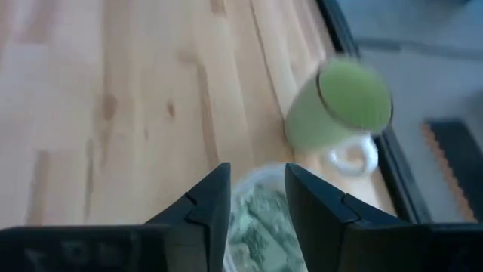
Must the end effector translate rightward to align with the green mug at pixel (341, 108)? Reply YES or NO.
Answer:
YES
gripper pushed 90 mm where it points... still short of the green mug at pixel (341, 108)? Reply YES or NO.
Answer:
YES
